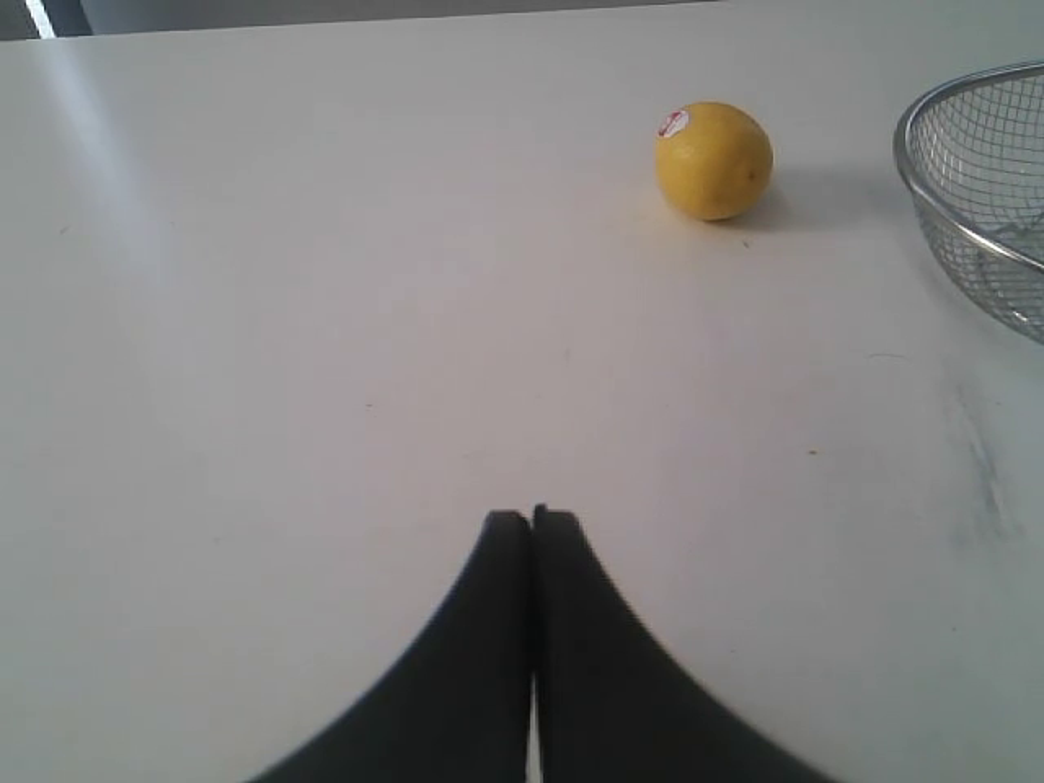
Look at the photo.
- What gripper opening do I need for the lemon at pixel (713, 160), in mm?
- Side to side, the width of the lemon at pixel (713, 160) is about 56 mm.
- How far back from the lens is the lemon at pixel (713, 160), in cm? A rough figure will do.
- The camera is separated from the lemon at pixel (713, 160) by 38 cm.
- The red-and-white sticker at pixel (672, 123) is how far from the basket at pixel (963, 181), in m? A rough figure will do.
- A straight line from the basket at pixel (963, 181) to the red-and-white sticker at pixel (672, 123) would be 0.15 m long.
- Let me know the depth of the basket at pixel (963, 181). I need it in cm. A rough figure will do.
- The camera is separated from the basket at pixel (963, 181) by 40 cm.
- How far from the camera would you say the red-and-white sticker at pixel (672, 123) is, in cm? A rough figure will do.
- Relative to the camera, the red-and-white sticker at pixel (672, 123) sits at a depth of 40 cm.
